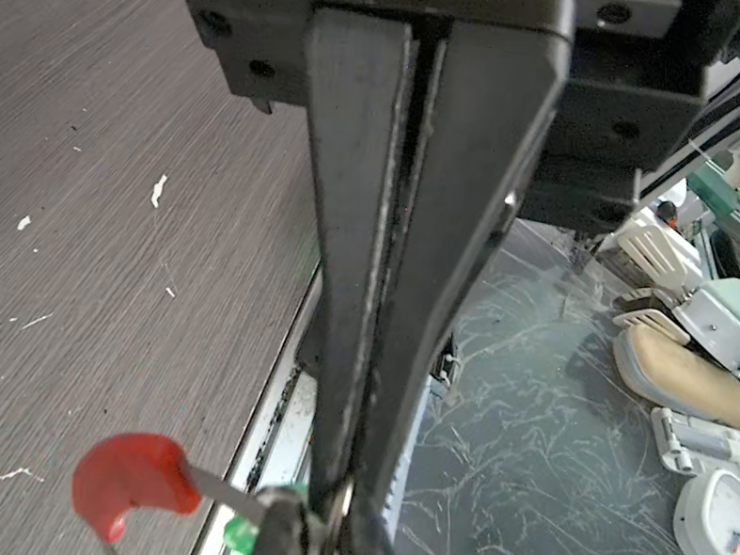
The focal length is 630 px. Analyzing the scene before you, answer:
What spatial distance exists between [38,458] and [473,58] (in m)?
0.370

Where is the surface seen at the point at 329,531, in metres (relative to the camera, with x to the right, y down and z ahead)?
(-0.007, 0.034, 0.100)

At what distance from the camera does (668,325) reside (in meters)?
0.758

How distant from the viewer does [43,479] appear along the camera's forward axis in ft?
1.222

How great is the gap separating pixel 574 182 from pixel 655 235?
0.755 meters

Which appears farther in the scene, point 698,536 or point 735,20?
point 698,536

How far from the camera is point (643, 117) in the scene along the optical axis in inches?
5.11

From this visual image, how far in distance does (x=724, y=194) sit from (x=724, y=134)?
34.9 cm

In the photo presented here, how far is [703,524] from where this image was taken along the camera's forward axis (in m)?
0.644

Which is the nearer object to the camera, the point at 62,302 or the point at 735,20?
the point at 735,20

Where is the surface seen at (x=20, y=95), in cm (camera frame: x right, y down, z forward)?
(-28.6, -14.0, 47.8)

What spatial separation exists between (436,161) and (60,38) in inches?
21.67

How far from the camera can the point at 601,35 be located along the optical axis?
12.0 centimetres

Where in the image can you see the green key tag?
(239, 534)

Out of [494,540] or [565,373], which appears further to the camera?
[565,373]

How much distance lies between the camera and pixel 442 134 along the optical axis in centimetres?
10.4

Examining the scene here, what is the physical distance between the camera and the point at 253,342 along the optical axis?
499 mm

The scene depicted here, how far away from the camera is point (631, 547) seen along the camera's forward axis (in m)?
0.620

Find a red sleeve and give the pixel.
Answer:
[135,484]
